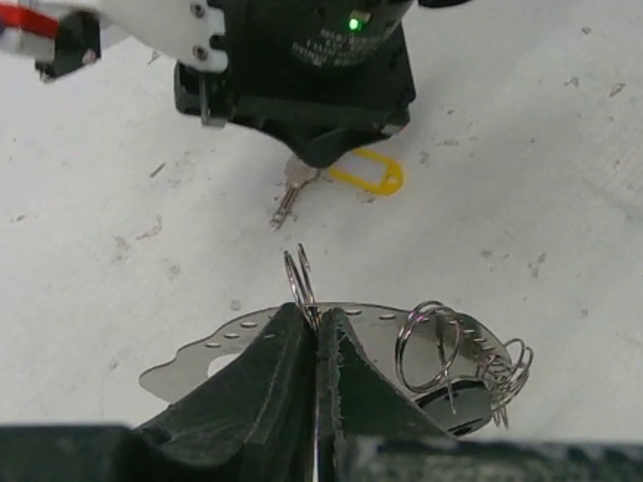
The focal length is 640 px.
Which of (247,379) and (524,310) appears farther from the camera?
(524,310)

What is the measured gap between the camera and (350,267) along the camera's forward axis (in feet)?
1.148

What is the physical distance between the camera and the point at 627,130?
342 millimetres

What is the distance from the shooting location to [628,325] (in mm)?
303

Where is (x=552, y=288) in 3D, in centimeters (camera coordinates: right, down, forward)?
(11.7, 2.4, 31.9)

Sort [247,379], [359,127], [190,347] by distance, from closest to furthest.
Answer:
[247,379] → [359,127] → [190,347]

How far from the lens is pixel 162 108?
1.397ft

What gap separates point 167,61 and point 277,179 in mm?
131

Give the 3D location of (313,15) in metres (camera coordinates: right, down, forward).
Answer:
(-0.003, -0.079, 0.224)

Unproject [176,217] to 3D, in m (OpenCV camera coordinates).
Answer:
(-0.088, -0.014, 0.390)

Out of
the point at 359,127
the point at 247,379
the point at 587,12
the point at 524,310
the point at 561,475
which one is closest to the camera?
the point at 561,475

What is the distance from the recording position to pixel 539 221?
33.4 cm

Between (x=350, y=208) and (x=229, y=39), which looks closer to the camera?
(x=229, y=39)

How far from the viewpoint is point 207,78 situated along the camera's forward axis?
244 millimetres

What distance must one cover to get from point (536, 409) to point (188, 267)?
0.205 metres

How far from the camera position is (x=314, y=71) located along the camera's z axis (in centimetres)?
24.9

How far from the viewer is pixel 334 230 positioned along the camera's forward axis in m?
0.361

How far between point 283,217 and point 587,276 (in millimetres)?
168

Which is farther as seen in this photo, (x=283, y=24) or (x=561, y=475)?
(x=283, y=24)

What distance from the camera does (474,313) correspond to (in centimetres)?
32.4

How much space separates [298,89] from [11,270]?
0.831ft

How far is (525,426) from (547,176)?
0.133 m

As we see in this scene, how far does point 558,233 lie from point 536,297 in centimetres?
3.7
